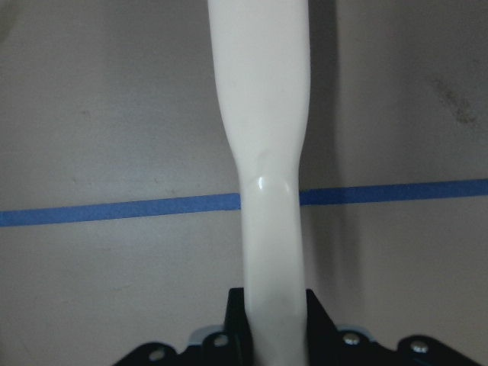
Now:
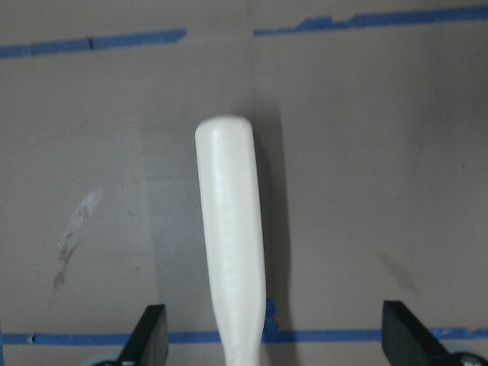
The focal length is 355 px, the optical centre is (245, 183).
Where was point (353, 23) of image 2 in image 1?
out of view
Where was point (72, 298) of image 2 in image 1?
[0, 164]
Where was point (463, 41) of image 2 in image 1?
out of view
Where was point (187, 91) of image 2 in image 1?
out of view
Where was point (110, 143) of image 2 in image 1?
out of view
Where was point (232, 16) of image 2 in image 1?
out of view
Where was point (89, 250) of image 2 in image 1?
[16, 92]
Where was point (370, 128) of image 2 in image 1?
out of view
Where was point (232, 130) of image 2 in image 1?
out of view
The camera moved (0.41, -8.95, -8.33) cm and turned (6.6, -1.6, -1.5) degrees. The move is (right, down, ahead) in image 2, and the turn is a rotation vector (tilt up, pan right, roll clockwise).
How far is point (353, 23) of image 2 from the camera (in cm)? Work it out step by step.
Same point in image 1: out of view, so can't triangulate
Depth by eye ≈ 27.0 cm
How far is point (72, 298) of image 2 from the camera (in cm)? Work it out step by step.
Same point in image 1: (0, 164)
Lens distortion: small
Without the rotation = (0, 164) rotated by (-6.6, 1.6, 1.5) degrees = (15, 199)
Shift in y = 199 − 298 = -99 px
Pixels from centre = 199 − 183 = 16 px
Depth = (focal length × move down − pixels from centre × move ahead) ÷ shift = (355 × (-8.95) − 16 × (-8.33)) ÷ (-99) = (-3177.25 − (-133.28)) ÷ (-99) = -3043.97 ÷ (-99) = 30.7 cm
